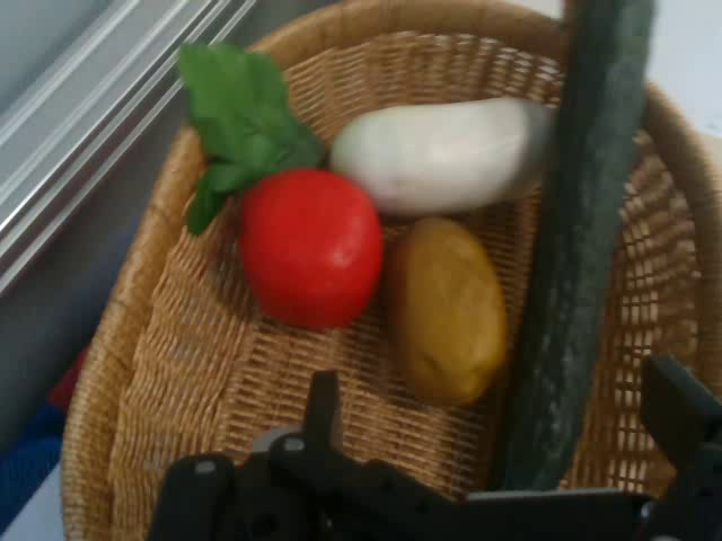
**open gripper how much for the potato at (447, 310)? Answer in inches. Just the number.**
2.1

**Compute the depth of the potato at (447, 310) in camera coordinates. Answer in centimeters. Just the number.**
29.9

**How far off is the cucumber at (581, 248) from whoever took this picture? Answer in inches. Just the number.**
12.0

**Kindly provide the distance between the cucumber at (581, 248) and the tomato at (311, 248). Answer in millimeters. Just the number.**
120

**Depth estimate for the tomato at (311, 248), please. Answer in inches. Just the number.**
11.8

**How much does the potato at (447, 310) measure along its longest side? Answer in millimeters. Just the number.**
89

